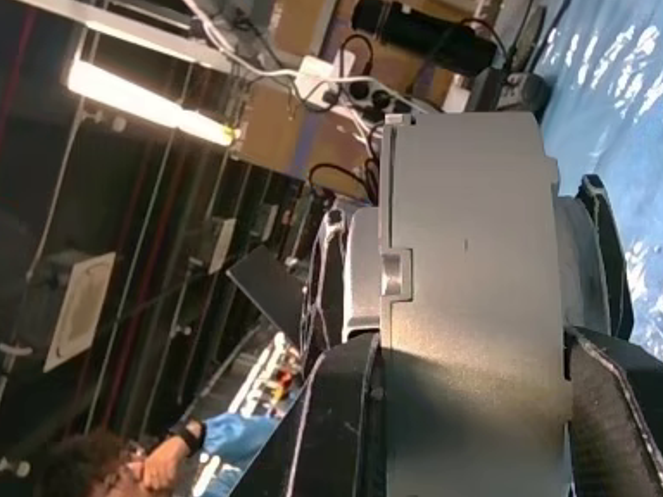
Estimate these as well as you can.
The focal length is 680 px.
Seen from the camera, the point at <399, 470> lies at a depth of 9.6 centimeters.
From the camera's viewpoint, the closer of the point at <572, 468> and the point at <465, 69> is the point at <572, 468>.
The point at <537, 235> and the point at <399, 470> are 3.9 centimeters apart.
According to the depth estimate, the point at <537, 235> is 9.5 centimeters from the camera.
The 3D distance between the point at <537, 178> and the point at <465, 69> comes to 86.5 centimeters.
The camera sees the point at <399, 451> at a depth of 9.5 centimeters.
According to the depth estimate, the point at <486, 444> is 9.3 centimeters from the camera.
